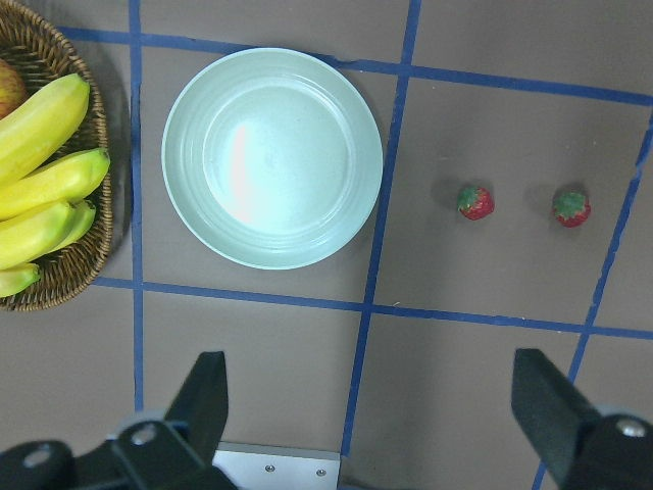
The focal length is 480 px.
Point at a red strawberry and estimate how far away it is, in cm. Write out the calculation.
Position in the image: (474, 201)
Opposite edges: (457, 203), (493, 203)
Size in pixels = 493 - 457 = 36 px
Real size: about 3.2 cm
Depth = focal length * real size / size in pixels = 480 * 3.2 / 36 = 42.7 cm
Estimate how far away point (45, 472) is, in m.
0.088
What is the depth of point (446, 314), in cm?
50.4
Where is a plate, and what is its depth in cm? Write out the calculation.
Position in the image: (272, 155)
Opposite edges: (162, 158), (382, 158)
Size in pixels = 382 - 162 = 220 px
Real size: about 19.5 cm
Depth = focal length * real size / size in pixels = 480 * 19.5 / 220 = 42.5 cm
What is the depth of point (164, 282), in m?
0.489
